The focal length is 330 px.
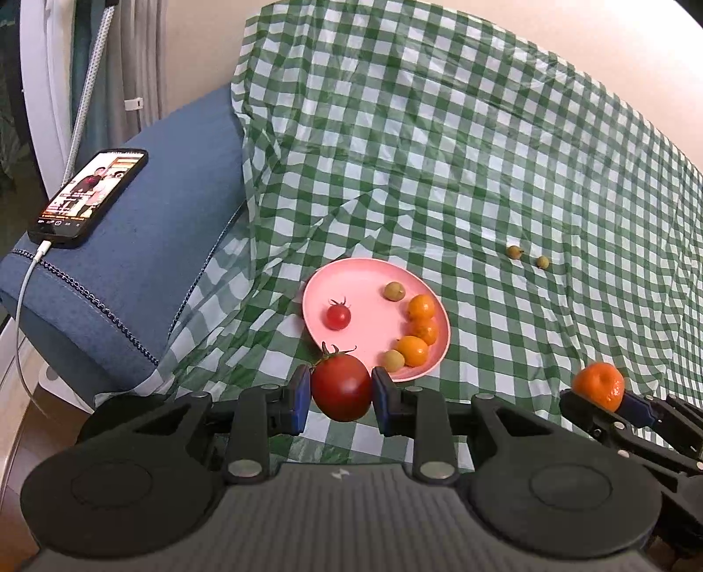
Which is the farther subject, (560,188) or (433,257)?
(560,188)

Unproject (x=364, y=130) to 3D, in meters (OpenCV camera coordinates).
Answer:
(0.043, -0.333, 0.610)

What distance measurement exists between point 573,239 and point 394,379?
1.922 feet

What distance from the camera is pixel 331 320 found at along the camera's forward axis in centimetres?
39.7

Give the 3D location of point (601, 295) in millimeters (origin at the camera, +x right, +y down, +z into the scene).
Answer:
(585, 6, 566)

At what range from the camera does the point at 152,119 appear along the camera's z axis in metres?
0.776

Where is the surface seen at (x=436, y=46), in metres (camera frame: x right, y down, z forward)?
(0.202, -0.529, 0.531)

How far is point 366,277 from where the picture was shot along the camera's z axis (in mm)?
475

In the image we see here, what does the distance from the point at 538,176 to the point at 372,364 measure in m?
0.603

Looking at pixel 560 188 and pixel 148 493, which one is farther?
pixel 560 188

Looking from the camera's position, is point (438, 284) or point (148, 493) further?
point (438, 284)

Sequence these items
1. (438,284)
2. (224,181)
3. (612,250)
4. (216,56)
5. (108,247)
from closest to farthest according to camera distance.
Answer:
(108,247)
(224,181)
(438,284)
(612,250)
(216,56)

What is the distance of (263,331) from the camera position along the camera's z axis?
1.237 feet

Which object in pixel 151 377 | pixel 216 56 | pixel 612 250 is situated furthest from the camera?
pixel 216 56

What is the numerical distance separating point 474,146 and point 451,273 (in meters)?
0.314

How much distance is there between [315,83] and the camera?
559mm

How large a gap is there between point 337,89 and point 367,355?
1.723 ft

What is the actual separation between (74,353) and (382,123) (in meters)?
0.647

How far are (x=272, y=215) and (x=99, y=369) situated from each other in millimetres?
371

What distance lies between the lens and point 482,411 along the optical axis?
0.085 metres

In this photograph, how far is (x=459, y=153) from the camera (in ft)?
2.045

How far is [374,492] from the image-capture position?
2.09 inches

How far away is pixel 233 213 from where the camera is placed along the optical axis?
17.51 inches
